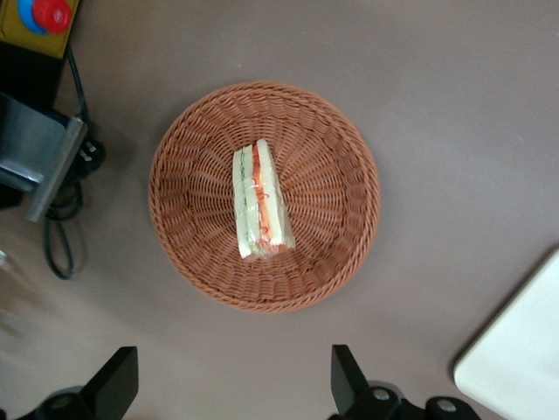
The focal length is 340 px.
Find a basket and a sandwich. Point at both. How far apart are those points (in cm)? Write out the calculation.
Basket: at (183, 237), depth ≈ 46.6 cm
Sandwich: at (260, 204), depth ≈ 37.1 cm
Offset in the image plane ≈ 12.0 cm
Depth offset = 46.6 - 37.1 = 9.5 cm
Straight-line distance = √(offset in the image plane² + depth offset²) = √(12.0² + 9.5²) = 15.3 cm
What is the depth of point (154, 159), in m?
0.420
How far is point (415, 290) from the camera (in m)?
0.483
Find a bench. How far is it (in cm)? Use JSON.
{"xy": [454, 105], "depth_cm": 42.2}
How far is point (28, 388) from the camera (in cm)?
60.3
